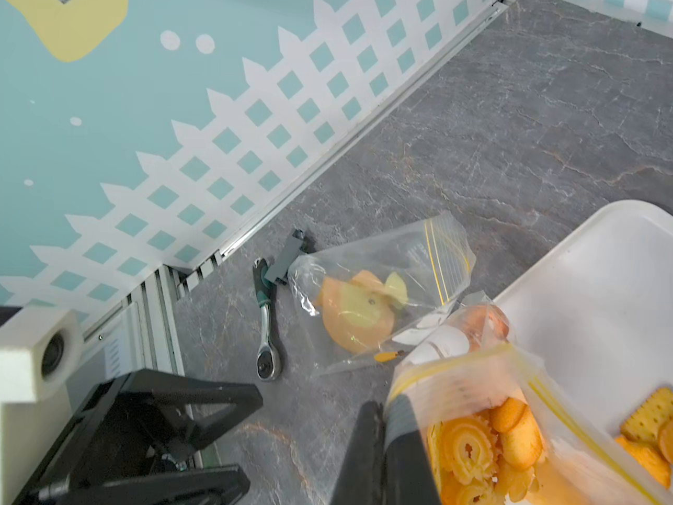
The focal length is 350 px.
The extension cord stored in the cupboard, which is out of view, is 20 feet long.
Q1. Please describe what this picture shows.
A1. A robotic gripper is positioned near an open plastic bag of snacks on a grey surface, with another plastic bag, a ratchet and a white tray nearby.

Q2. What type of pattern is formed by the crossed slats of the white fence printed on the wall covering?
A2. Lattice

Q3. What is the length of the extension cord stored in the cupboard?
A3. The extension cord is 20 feet long.

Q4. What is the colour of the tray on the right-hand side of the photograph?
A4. White

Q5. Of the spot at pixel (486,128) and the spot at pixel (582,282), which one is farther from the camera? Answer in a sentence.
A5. The spot at pixel (486,128), it's more distant.

